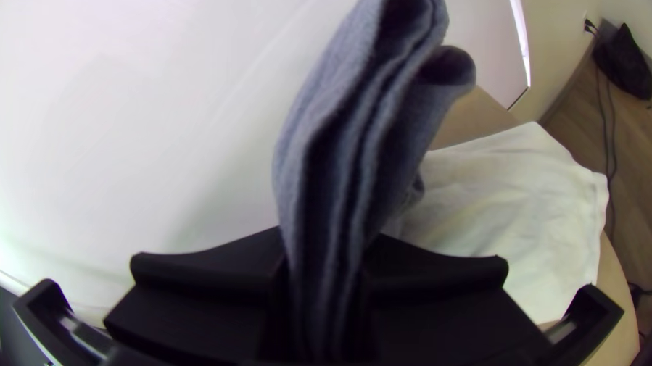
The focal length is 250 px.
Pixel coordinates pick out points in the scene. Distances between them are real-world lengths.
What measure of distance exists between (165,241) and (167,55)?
0.47 metres

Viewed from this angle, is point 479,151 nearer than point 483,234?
No

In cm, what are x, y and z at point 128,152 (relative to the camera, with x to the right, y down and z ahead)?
(-32.5, -4.1, 31.4)

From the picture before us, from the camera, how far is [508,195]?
0.580 ft

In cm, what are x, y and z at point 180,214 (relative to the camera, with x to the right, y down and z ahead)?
(-30.9, 7.3, 46.5)

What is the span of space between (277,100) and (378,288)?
35.2cm

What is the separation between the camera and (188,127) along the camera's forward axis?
1.085 feet

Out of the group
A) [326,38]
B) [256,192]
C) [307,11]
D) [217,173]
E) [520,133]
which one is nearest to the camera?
[520,133]

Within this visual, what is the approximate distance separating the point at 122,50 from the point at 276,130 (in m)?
0.27

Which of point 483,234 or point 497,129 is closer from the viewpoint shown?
point 483,234

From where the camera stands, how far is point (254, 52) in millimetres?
283

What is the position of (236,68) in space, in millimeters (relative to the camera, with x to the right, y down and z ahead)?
(-119, -151, 292)

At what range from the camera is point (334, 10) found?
0.27m

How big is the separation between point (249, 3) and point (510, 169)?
335 millimetres

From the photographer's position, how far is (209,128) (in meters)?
0.35

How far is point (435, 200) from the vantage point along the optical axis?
8.81 inches

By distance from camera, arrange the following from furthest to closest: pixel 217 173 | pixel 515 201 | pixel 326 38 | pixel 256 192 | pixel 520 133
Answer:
pixel 256 192 > pixel 217 173 > pixel 326 38 > pixel 520 133 > pixel 515 201

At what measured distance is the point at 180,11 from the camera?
0.20m

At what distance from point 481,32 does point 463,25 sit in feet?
0.20

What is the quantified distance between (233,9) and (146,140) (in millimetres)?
241

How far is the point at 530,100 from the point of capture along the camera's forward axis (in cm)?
59.0

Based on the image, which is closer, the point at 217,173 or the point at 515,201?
the point at 515,201

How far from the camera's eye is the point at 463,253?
0.628ft
